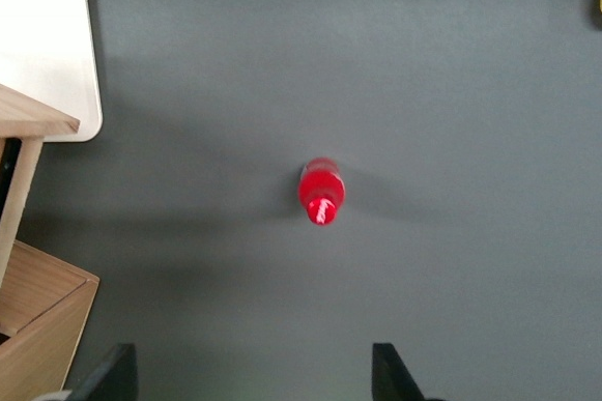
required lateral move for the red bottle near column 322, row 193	right
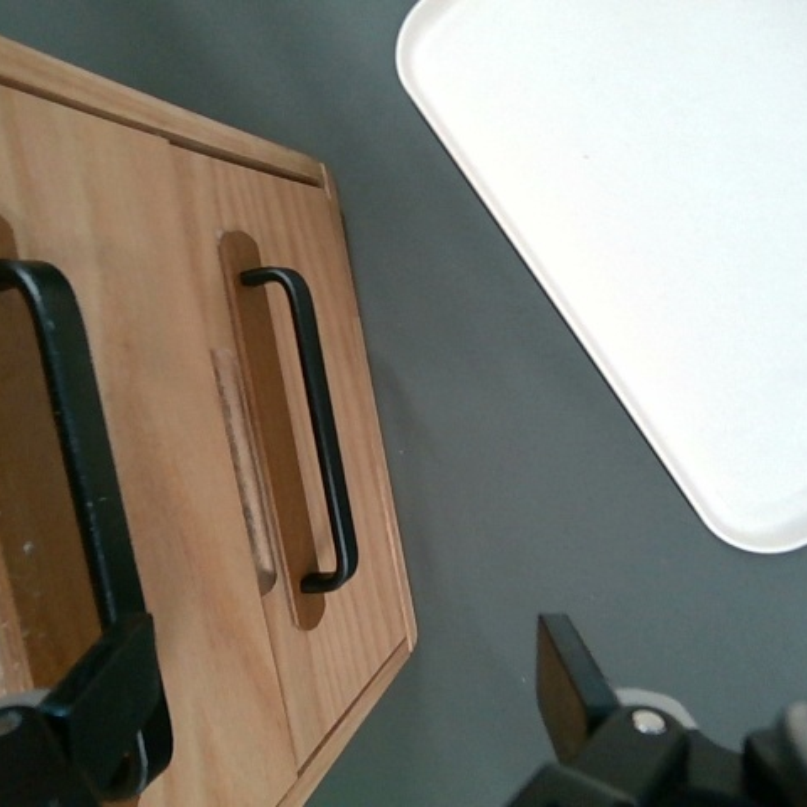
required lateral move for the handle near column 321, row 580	left
